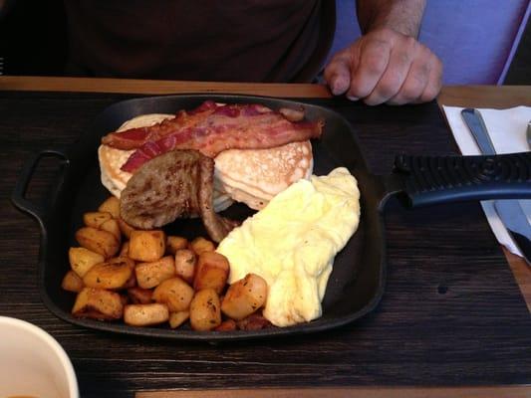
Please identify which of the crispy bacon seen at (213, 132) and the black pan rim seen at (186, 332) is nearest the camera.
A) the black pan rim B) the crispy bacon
A
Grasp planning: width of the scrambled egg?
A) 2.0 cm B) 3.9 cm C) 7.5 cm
C
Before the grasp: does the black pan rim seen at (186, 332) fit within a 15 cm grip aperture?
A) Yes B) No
B
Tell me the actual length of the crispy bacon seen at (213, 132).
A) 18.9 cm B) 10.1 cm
A
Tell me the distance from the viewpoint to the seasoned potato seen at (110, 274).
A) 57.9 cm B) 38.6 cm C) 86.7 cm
A
